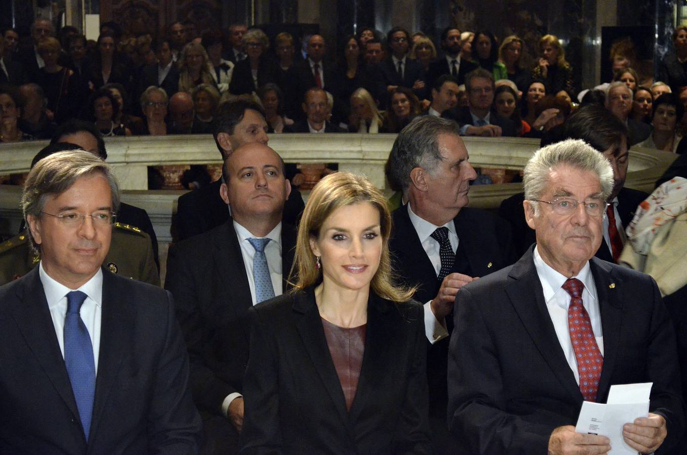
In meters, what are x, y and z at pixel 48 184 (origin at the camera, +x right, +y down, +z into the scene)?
(-0.83, -0.12, 2.69)

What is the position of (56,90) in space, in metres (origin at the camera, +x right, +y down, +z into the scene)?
(-3.02, -1.45, 10.03)

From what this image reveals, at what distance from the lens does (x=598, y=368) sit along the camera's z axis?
2.82 metres

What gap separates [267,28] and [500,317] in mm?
9597

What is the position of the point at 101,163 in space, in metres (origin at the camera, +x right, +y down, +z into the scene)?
(-0.71, -0.19, 2.78)

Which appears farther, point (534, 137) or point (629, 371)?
point (534, 137)

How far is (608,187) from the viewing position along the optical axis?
9.58 ft

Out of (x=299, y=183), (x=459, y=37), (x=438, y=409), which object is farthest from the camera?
(x=459, y=37)

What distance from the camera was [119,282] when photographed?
2.77 m

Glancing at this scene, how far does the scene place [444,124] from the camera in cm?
406

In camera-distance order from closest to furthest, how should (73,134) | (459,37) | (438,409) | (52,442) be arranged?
1. (52,442)
2. (438,409)
3. (73,134)
4. (459,37)

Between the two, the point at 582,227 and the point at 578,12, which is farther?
the point at 578,12

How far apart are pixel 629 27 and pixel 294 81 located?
4.84 metres

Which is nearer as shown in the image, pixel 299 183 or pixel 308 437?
pixel 308 437

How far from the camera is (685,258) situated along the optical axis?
3078mm

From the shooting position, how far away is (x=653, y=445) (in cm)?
266

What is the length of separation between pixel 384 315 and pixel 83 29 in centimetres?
1327

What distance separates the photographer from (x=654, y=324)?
2.88m

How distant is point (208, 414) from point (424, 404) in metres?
1.09

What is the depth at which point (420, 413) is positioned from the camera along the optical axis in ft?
9.44

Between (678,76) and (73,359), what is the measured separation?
9.69 m

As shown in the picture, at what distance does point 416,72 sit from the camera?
1141cm

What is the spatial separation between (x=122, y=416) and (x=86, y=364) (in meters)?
0.17
